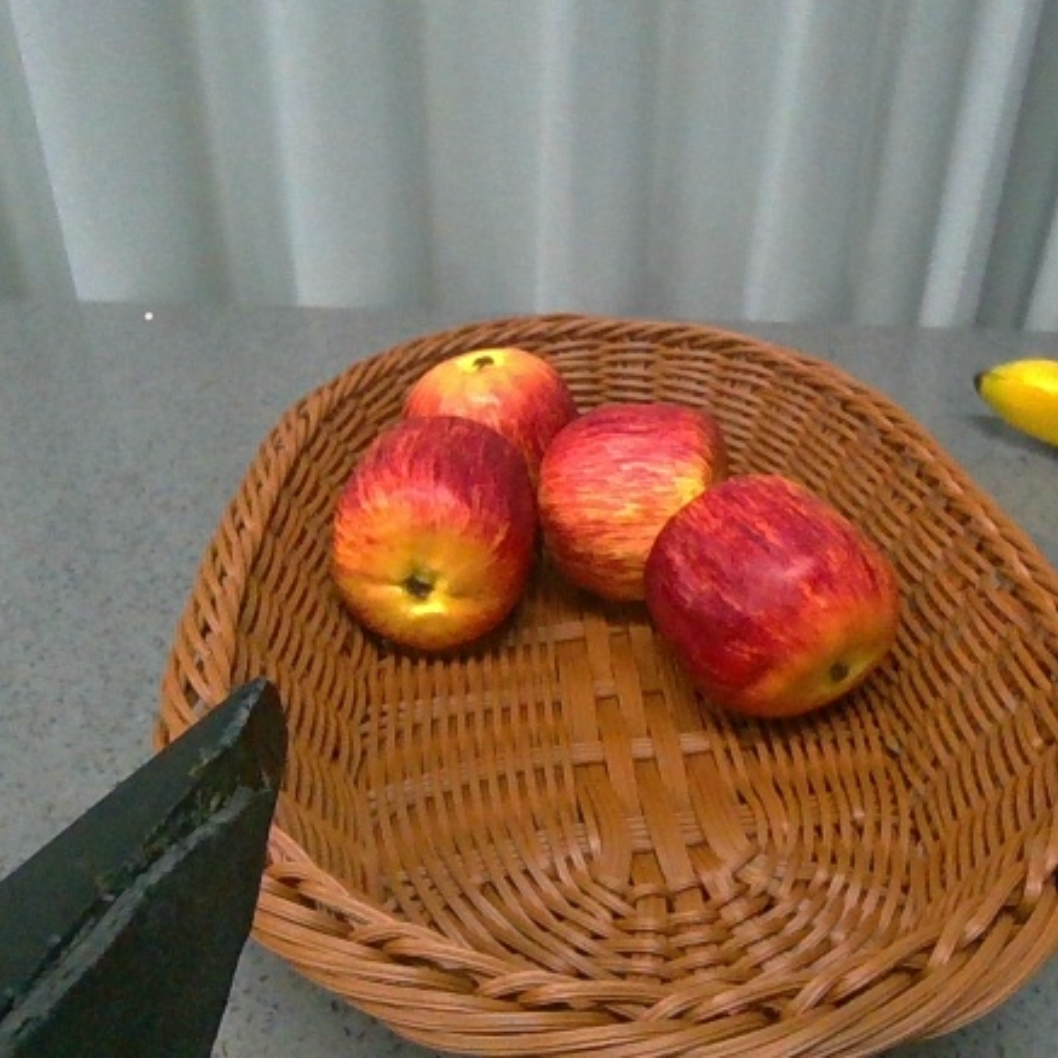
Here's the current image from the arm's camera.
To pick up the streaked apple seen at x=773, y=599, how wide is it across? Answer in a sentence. I'd put it at 7.1 centimetres.
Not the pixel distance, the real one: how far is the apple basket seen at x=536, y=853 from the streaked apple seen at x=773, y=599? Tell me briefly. Around 9.2 centimetres.
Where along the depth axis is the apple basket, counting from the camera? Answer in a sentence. I'd estimate 25.1 centimetres.
